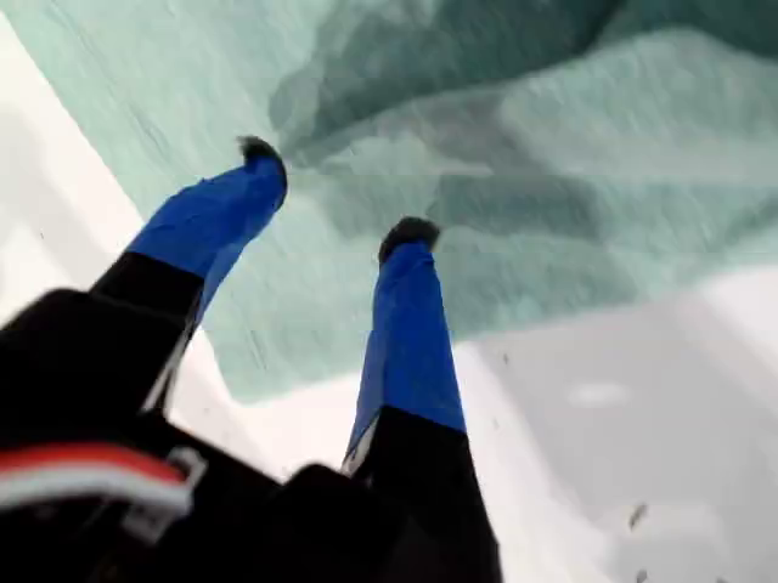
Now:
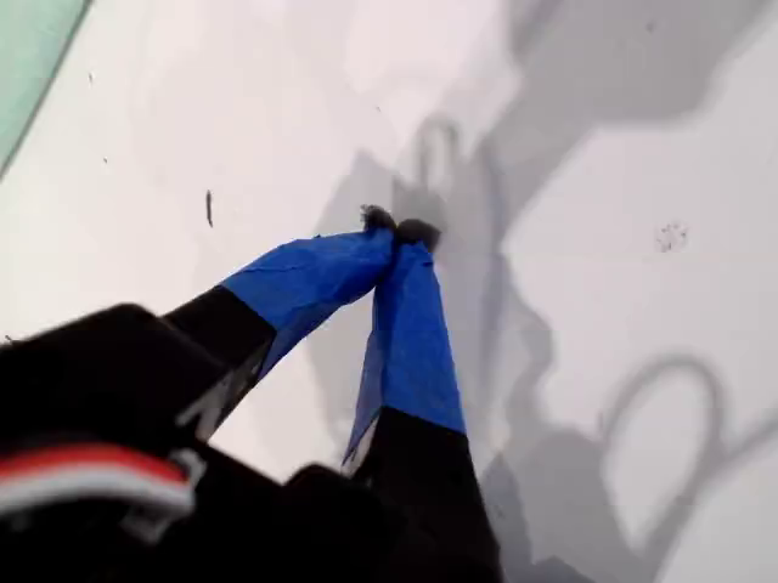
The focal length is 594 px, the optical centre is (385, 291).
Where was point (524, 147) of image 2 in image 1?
out of view
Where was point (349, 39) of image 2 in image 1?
out of view
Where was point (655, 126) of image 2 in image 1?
out of view
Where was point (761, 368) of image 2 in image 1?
out of view
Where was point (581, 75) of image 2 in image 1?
out of view
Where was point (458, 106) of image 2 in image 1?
out of view
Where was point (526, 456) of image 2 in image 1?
out of view
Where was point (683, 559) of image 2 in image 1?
out of view
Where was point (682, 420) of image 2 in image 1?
out of view
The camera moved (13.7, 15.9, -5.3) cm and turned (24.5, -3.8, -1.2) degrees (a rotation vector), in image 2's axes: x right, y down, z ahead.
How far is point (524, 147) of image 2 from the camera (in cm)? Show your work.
Same point in image 1: out of view, so can't triangulate
Estimated depth ≈ 15.4 cm
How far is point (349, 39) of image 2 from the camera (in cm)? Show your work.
Same point in image 1: out of view, so can't triangulate
Estimated depth ≈ 17.4 cm
